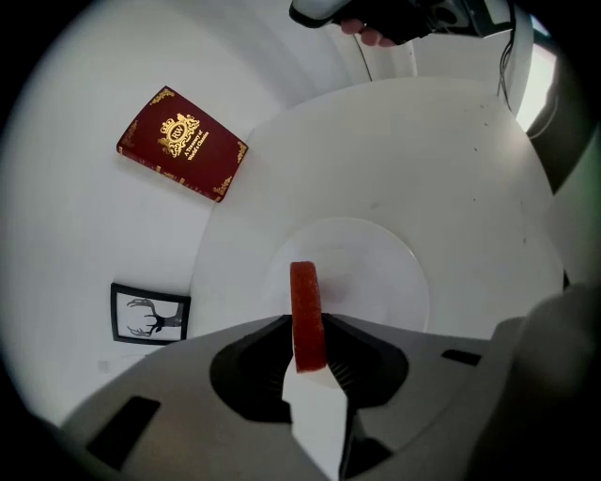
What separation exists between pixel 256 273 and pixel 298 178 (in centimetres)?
15.3

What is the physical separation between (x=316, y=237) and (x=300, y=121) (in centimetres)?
27.0

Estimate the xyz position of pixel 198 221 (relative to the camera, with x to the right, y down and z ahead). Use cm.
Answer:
(-27.2, -5.5, 32.0)

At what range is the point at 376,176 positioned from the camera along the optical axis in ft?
0.45

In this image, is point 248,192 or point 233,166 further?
point 233,166

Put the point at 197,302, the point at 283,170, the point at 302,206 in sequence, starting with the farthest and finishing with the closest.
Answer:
the point at 197,302 > the point at 283,170 > the point at 302,206

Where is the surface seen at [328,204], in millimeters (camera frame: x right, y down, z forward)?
(30, -44, 161)

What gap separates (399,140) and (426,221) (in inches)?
4.28

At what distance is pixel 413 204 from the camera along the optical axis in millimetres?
112

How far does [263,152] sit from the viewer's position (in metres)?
0.28

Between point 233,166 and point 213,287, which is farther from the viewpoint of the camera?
point 233,166

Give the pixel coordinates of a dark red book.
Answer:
(183,144)

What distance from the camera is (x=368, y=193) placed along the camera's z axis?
13.8 cm

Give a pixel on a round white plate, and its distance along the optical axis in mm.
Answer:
(376, 264), 113 mm

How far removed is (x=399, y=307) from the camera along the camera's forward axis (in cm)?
9.5

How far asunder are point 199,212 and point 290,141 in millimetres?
284

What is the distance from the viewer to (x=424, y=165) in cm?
11.1

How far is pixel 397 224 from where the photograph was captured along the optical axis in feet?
0.38

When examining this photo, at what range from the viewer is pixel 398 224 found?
11.6cm
